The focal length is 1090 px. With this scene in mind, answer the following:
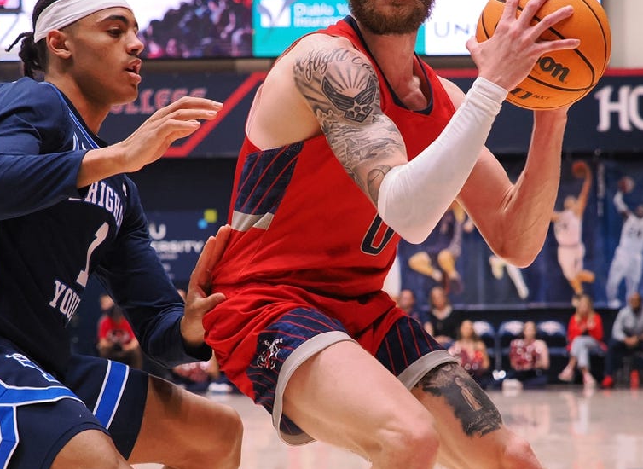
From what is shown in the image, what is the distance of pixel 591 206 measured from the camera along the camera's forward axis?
15.4 meters

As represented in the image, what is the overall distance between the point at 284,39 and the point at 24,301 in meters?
12.8

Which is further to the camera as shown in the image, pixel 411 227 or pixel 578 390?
pixel 578 390

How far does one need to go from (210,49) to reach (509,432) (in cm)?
1288

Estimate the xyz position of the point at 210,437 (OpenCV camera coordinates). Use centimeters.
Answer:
(-35, 63, 339)

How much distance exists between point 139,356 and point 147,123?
11298 mm

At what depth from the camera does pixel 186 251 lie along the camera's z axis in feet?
50.9

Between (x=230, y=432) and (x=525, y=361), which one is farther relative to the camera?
(x=525, y=361)

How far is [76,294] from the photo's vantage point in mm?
3288

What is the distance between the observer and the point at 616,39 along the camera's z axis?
1634 centimetres

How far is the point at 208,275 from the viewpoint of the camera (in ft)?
11.2

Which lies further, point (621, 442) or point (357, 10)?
point (621, 442)

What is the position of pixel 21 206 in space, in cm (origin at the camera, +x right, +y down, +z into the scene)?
(-76, -7, 273)

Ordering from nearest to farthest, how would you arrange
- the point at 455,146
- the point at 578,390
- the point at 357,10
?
the point at 455,146
the point at 357,10
the point at 578,390

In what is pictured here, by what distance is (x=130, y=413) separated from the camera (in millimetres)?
3279

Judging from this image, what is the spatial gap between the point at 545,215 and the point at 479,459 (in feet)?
2.62

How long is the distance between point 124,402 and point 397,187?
1.13 metres

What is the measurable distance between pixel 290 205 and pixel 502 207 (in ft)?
2.43

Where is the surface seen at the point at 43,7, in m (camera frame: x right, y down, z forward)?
(-0.89, -0.73, 3.46)

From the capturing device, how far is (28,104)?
301 cm

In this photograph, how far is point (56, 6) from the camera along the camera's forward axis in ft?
11.1

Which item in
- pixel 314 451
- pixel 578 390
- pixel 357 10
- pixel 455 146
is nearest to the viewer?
pixel 455 146

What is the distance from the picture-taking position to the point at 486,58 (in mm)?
2924
